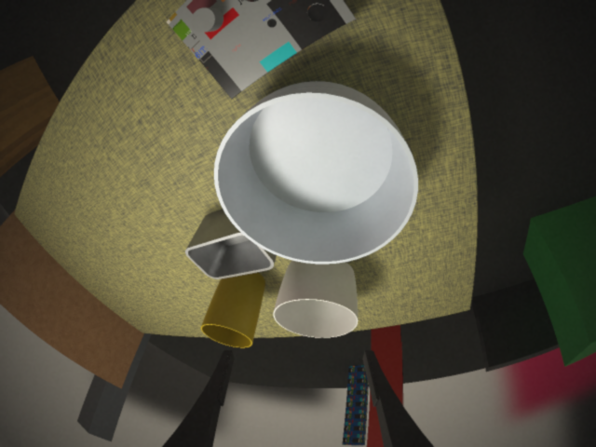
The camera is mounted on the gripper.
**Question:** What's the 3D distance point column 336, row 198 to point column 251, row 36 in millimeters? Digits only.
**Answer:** 267

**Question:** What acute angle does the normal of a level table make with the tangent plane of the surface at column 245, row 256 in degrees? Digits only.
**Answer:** 0

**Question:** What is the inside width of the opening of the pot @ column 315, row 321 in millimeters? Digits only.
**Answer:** 157

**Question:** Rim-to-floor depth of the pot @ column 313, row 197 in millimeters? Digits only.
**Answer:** 97

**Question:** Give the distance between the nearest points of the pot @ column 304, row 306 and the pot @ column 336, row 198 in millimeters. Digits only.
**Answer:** 86

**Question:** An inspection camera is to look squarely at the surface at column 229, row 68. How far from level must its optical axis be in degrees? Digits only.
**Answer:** 90

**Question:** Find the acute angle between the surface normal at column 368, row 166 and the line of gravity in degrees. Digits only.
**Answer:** 0

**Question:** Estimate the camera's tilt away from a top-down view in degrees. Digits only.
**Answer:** 43

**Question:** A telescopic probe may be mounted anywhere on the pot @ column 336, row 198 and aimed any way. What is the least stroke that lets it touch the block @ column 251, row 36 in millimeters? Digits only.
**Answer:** 20

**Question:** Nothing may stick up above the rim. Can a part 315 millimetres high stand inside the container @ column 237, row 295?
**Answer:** no

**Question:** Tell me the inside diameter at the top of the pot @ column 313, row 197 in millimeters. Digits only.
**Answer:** 224

